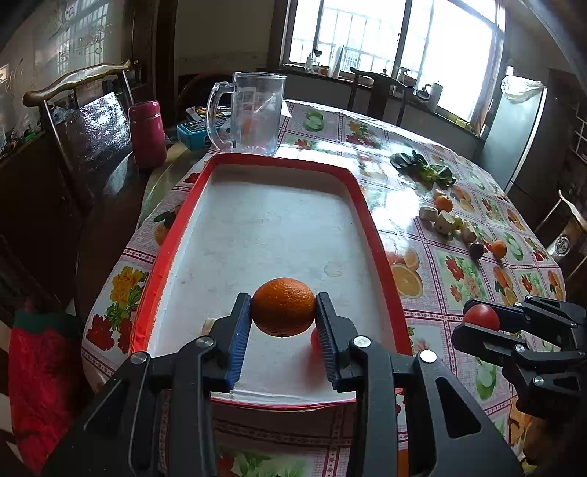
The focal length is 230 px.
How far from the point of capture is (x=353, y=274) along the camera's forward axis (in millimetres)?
221

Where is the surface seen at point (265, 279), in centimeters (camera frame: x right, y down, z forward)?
(-1.6, 3.5, 20.5)

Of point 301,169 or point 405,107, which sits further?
point 405,107

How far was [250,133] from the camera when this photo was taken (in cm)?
31.5

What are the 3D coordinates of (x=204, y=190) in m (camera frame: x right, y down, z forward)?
(-0.099, -0.065, 0.272)

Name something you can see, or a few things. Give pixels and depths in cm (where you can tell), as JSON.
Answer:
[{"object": "clear jug", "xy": [257, 114]}, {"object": "maroon flask", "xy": [147, 134], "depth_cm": 33.4}, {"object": "red-rimmed white tray", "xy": [176, 235], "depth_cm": 20.2}]

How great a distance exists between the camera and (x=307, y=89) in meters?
1.336

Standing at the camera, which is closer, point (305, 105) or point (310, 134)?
point (310, 134)

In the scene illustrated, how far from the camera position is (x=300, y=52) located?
4.157ft

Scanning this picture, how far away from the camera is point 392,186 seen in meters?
0.370

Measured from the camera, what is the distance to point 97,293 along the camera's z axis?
19.0 cm

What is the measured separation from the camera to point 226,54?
47.58 inches

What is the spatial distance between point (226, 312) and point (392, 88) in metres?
1.792

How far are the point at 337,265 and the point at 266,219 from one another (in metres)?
0.097

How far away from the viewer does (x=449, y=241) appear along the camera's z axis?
288 millimetres

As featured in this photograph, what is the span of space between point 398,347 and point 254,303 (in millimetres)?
129

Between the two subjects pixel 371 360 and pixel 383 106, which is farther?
pixel 383 106

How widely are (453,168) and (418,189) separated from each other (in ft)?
0.797
